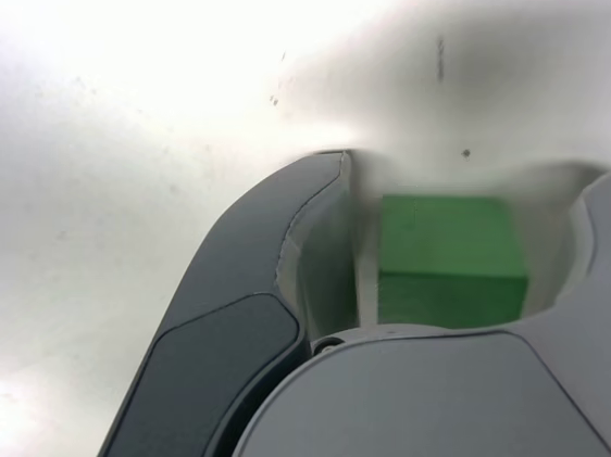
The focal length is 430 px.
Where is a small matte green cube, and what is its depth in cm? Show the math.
Pixel: (452, 271)
Edge pixels: (379, 260), (525, 264)
Size in the image = √((525 - 379)² + (264 - 260)²) = 146 px
True size ≈ 4.0 cm
Distance from the camera = focal length × true size / size in the image = 430 × 4.0 / 146 = 11.8 cm
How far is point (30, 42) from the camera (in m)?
0.132
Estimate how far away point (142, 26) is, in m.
0.126
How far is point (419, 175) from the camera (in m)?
0.143
